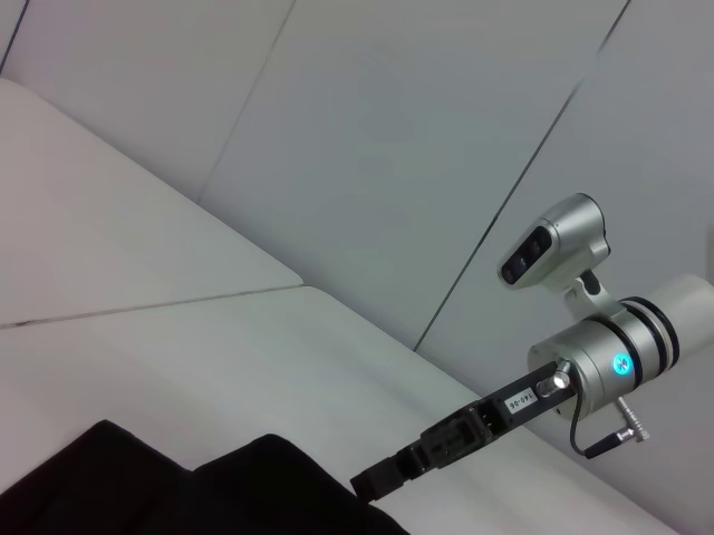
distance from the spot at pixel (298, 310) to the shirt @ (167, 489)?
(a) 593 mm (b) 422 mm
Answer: b
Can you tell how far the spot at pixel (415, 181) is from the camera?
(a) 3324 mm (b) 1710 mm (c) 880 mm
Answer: c
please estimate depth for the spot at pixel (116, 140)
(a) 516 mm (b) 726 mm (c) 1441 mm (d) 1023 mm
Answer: d
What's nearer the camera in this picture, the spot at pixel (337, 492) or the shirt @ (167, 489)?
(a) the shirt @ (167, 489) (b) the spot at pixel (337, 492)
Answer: a
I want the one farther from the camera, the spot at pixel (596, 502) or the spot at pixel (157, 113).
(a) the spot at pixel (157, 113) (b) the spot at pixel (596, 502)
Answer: a
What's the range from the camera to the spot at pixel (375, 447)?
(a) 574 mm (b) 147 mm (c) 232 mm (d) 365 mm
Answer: a
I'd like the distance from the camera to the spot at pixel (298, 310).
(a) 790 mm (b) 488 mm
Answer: a
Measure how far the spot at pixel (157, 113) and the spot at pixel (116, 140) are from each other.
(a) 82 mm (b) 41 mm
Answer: a
